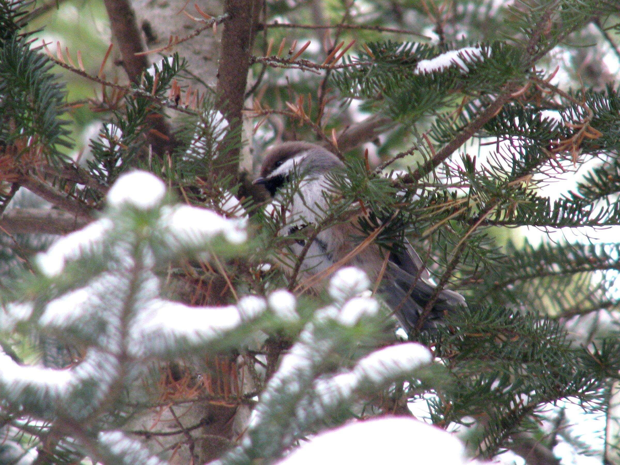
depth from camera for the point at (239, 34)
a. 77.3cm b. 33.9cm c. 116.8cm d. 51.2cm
b. 33.9cm

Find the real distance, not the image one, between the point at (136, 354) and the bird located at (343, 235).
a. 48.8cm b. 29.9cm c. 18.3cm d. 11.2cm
c. 18.3cm

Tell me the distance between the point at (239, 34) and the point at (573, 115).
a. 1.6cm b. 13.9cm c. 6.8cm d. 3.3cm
b. 13.9cm

